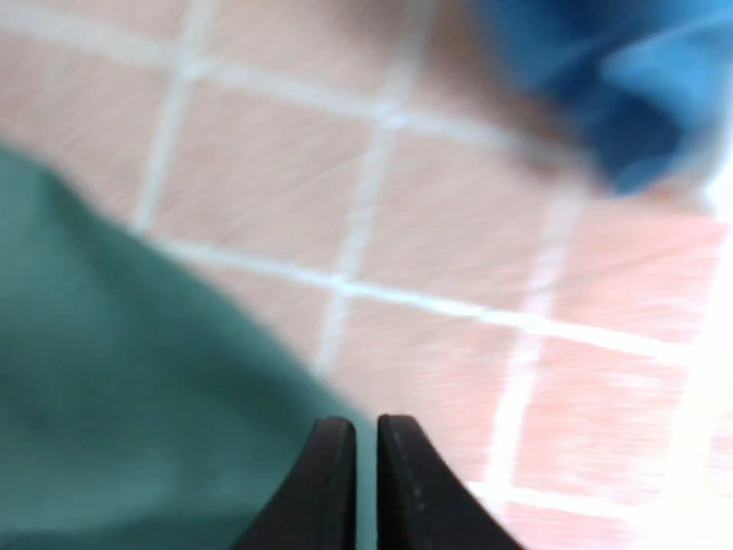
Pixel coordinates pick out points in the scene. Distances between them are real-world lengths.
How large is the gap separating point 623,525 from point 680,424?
1.09 inches

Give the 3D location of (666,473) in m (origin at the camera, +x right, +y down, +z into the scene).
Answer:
(0.072, 0.047, 0.168)

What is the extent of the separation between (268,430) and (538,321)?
0.225 ft

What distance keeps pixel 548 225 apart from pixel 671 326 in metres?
0.039

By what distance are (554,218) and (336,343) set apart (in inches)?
2.37

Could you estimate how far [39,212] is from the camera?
140 mm

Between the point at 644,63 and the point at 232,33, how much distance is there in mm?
87

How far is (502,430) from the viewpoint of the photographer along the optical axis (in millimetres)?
162

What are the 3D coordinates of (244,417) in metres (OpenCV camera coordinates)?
(-0.026, 0.030, 0.144)

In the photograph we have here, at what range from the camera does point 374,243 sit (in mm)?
160

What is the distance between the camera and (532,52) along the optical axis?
0.463 feet

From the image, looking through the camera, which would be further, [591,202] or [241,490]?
[591,202]

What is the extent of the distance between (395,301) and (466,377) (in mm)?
24

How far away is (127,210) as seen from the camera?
0.499 ft

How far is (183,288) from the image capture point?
0.475 feet

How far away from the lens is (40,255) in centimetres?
13.9

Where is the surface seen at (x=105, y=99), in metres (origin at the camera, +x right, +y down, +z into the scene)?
(-0.058, -0.039, 0.152)

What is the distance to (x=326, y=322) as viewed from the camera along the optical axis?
158 mm

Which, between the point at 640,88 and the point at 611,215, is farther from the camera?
the point at 611,215

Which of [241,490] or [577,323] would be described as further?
[577,323]

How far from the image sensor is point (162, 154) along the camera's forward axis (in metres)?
0.154
